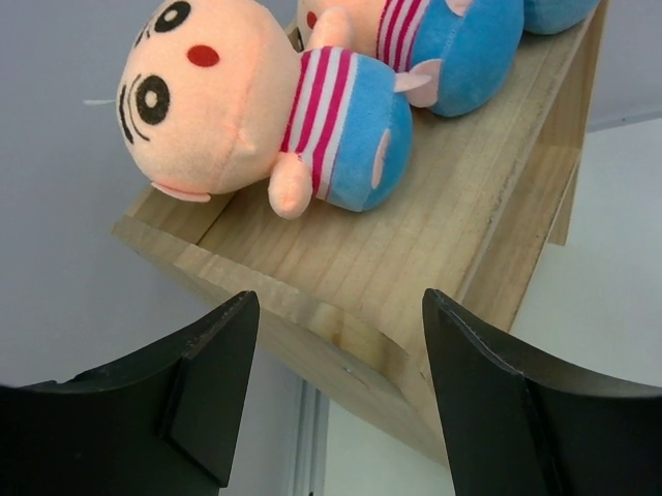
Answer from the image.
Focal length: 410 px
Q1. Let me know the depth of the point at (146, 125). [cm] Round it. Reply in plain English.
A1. Somewhere near 19 centimeters.

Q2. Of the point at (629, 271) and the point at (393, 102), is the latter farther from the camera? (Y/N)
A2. N

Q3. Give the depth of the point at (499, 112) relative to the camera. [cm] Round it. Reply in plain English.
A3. It's about 27 centimeters away.

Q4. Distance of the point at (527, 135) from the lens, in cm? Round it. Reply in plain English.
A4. The depth is 25 centimeters.

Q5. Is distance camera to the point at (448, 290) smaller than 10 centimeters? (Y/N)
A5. N

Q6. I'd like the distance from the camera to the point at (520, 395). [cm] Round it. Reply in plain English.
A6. About 7 centimeters from the camera.

